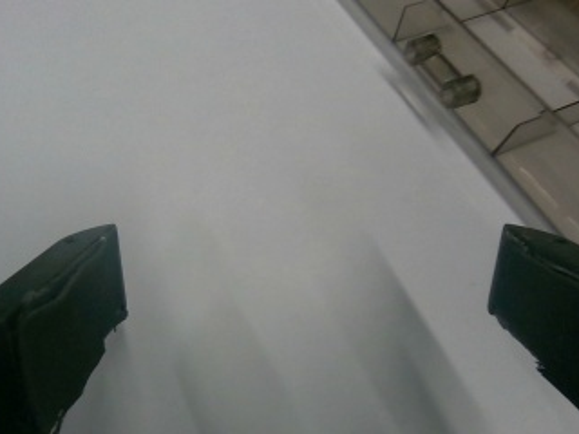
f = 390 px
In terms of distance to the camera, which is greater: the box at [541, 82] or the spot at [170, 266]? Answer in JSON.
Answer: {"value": "box at [541, 82]"}
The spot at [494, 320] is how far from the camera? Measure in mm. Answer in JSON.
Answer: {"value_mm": 134}
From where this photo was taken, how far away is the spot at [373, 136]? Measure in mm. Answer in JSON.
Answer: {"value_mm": 163}
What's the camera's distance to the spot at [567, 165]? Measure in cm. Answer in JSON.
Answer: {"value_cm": 17}
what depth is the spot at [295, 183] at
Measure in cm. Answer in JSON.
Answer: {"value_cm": 15}
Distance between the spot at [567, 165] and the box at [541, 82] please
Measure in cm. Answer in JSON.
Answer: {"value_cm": 5}
